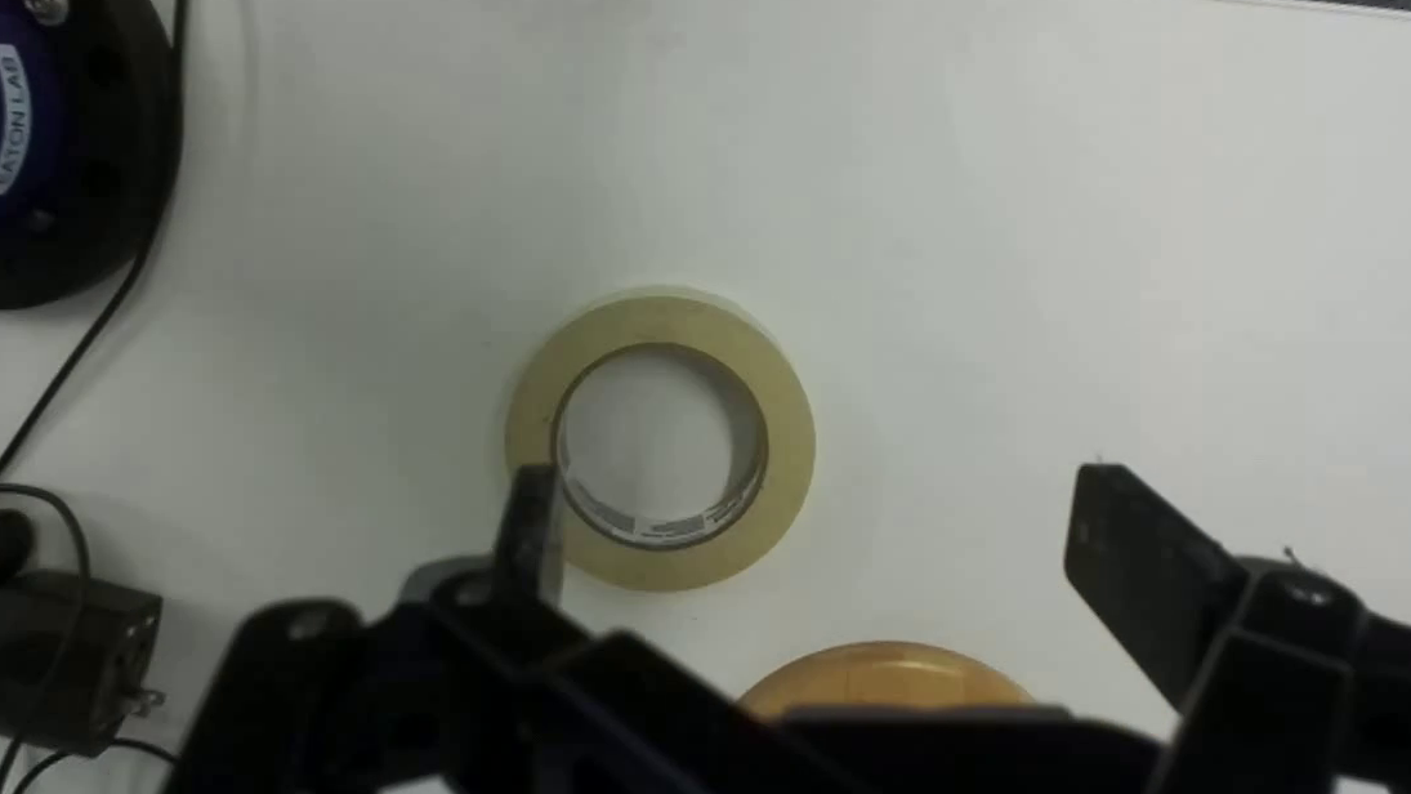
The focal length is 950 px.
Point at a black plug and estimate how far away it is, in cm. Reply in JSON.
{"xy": [63, 655], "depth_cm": 36.7}
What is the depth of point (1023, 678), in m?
0.386
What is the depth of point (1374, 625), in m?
0.114
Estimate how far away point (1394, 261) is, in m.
0.335
